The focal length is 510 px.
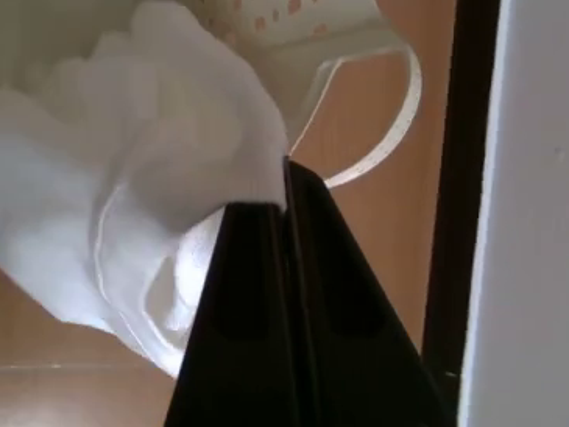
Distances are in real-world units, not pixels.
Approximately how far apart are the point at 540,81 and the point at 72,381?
73.6cm

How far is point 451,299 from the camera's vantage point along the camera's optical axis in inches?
32.15

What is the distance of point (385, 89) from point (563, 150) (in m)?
0.248

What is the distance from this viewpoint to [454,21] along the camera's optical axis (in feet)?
2.778

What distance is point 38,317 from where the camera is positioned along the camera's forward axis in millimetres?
601

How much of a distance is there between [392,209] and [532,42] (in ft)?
1.002

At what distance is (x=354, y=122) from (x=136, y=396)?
0.486 meters

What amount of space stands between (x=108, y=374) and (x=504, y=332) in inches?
20.99

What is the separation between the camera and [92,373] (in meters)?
0.624

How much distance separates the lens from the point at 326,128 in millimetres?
740

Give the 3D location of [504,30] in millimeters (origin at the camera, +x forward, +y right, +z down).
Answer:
(789, 327, -275)

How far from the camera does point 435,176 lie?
33.07 inches

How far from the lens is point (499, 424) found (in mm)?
722

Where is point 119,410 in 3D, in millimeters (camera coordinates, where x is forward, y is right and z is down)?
(644, -213, 254)

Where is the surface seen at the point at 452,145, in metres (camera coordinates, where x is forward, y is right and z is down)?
(0.842, 0.266, -0.109)

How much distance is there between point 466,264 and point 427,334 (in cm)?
12.8

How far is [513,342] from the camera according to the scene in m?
0.718

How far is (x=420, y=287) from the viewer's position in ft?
2.728
